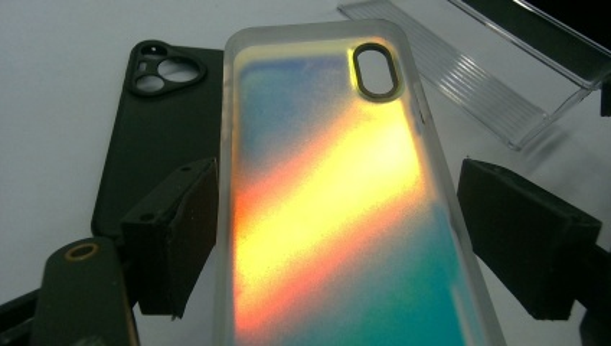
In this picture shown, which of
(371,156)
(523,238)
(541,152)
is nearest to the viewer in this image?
(523,238)

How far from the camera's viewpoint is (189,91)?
219mm

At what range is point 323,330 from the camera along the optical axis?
80 millimetres

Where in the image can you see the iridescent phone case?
(332,209)

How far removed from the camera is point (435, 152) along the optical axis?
0.10 metres

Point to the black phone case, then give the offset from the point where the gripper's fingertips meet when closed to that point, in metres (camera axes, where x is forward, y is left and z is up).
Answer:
(154, 137), offset (0.080, 0.102, 0.024)

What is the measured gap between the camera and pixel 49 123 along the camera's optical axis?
0.19 meters

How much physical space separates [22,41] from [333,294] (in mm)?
287

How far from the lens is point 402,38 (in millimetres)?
112

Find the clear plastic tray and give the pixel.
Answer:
[492, 80]

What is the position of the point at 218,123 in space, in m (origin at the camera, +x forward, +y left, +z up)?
(0.209, 0.058, 0.033)

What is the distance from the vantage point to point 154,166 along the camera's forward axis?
0.18 metres

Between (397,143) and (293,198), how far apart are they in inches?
1.41

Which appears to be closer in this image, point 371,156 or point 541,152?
point 371,156

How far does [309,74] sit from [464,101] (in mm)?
257

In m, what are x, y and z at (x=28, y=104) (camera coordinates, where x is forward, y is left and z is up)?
(0.196, 0.175, 0.043)

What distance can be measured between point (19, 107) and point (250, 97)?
0.600 ft

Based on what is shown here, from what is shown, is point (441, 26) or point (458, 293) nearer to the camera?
point (458, 293)

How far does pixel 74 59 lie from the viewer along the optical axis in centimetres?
22.7

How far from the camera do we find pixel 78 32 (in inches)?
9.63
